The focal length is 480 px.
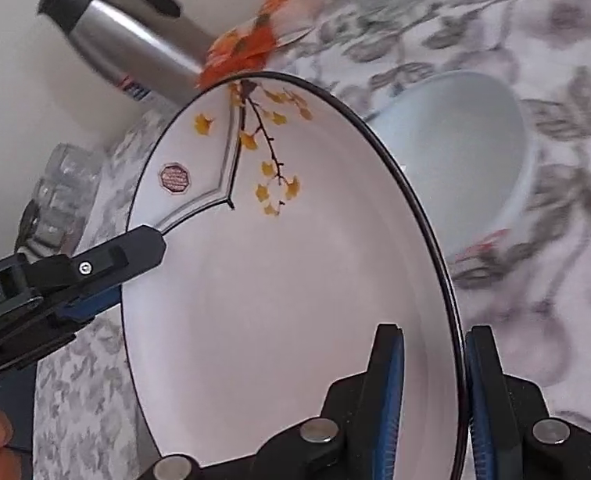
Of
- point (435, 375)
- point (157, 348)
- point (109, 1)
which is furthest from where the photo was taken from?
point (109, 1)

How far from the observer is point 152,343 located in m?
0.217

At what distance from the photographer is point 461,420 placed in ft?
0.352

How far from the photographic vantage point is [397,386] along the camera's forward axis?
0.100 meters

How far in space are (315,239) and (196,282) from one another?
0.231ft

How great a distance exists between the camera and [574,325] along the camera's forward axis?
0.206m

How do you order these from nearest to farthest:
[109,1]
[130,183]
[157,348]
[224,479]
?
[224,479] → [157,348] → [109,1] → [130,183]

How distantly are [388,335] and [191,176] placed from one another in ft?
0.385

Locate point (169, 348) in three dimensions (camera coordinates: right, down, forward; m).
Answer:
(-0.060, 0.049, 0.214)

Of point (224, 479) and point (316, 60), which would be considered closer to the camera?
point (224, 479)

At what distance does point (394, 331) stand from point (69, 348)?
2.431ft

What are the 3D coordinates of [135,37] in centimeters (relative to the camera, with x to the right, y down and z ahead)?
(-20.8, -23.6, 52.8)

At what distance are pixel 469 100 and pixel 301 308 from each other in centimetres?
16.6

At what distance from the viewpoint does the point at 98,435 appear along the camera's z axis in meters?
0.556

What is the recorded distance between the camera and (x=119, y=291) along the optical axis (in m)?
0.224

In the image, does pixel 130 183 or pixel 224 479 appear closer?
pixel 224 479

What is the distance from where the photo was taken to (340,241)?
0.497 feet

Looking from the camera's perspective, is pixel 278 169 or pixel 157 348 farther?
pixel 157 348

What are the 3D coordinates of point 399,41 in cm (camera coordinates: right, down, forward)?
(8.0, -16.5, 36.7)

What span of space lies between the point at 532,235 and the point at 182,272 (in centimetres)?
18.2

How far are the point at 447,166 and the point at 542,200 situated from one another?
6.1 cm

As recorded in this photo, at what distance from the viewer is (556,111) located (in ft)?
0.819

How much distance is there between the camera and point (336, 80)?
420mm
